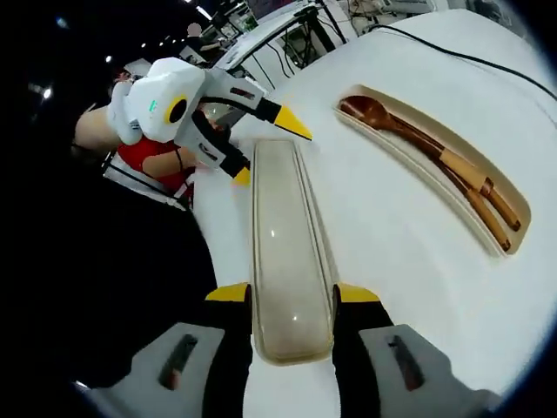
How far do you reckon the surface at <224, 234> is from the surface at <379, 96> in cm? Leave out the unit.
26
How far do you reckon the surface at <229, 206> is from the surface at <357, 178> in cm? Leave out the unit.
18
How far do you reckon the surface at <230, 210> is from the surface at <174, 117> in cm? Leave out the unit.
16
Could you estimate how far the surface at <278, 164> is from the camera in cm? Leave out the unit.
20
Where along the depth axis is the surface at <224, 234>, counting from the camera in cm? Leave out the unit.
25
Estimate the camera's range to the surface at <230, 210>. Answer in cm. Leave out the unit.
26
